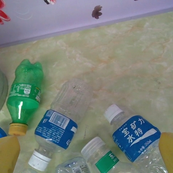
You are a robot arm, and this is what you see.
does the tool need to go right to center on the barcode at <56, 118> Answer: No
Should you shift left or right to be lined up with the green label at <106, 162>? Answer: right
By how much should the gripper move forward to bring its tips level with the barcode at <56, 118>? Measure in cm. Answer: 11.5
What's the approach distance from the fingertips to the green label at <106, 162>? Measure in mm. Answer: 67
